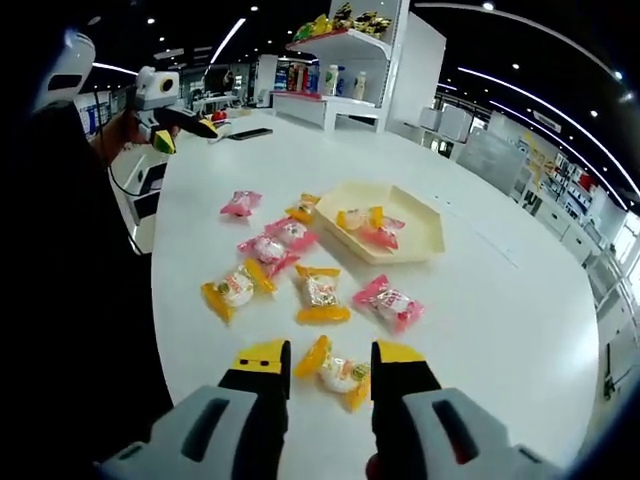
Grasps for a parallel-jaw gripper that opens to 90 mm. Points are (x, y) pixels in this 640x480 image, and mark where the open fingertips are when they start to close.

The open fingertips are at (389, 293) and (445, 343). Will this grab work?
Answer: No

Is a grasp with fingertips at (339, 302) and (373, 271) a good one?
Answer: No

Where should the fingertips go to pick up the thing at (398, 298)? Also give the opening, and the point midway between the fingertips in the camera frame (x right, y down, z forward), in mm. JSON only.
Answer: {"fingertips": [[361, 279], [419, 331]], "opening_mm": 90, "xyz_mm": [67, 70, 219]}

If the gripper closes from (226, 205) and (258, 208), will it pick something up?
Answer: Yes

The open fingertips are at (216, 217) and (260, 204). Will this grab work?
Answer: No

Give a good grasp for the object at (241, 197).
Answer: [[220, 205], [270, 204]]

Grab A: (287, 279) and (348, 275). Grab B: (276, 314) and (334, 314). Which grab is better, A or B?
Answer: A

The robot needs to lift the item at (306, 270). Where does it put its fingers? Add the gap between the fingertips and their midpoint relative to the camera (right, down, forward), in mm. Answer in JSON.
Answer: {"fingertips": [[293, 294], [346, 293]], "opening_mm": 57, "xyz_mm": [-9, 57, 220]}

